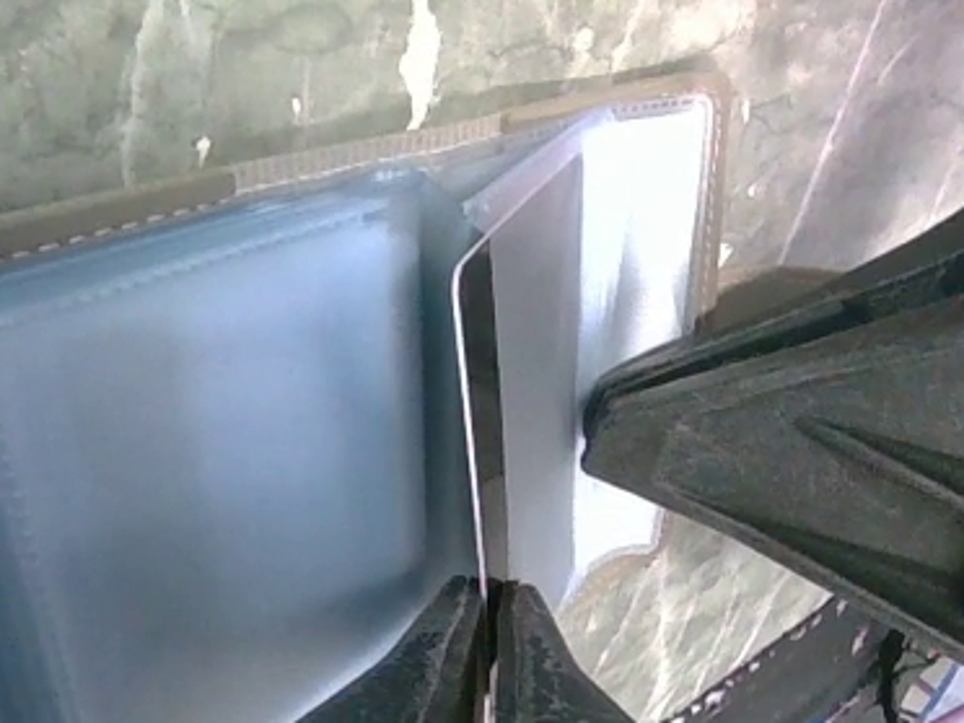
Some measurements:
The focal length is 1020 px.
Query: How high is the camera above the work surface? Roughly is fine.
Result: roughly 108 mm
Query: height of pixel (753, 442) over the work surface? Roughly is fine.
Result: roughly 36 mm
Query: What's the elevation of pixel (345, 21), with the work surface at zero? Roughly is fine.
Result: roughly 0 mm
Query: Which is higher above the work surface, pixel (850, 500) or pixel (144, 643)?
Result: pixel (850, 500)
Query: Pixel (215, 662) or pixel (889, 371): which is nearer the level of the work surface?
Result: pixel (215, 662)
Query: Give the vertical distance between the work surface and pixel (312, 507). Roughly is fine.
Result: roughly 20 mm
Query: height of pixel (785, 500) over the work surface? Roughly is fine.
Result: roughly 42 mm
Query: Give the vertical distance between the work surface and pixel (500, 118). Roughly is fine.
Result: roughly 0 mm
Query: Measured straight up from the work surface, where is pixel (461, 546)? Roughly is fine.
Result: roughly 22 mm
